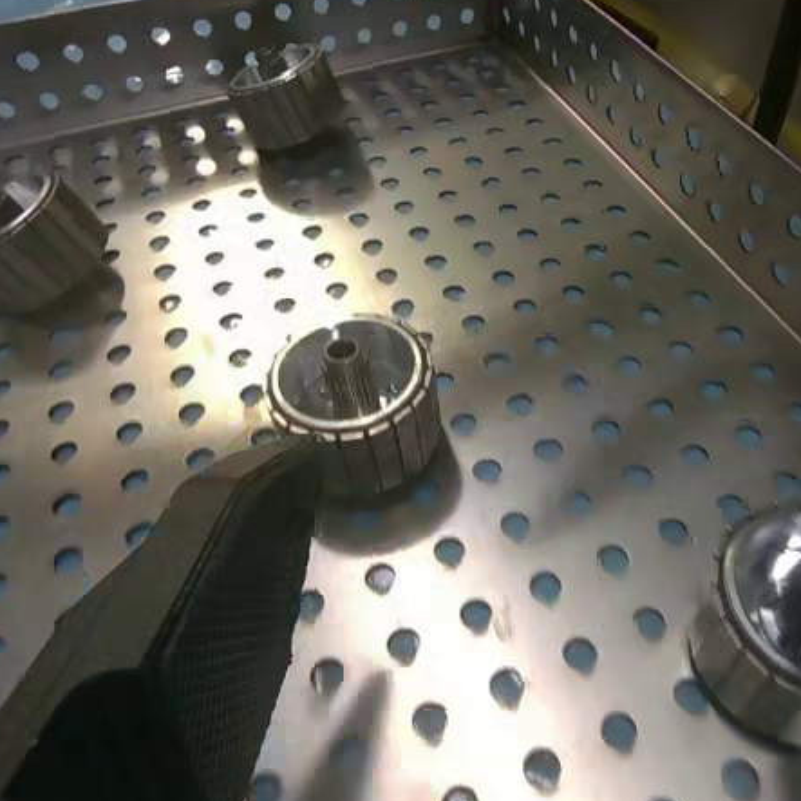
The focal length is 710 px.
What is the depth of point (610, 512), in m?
0.15
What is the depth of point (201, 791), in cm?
6.3
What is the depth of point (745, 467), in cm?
15.4
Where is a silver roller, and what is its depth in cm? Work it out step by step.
Location: (284, 94)
Edges: (241, 116), (330, 72)
Size in the image = √((330 - 241)² + (116 - 72)²) = 99 px
Real size ≈ 3.3 cm
Depth = focal length × real size / size in the image = 710 × 3.3 / 99 = 23.7 cm
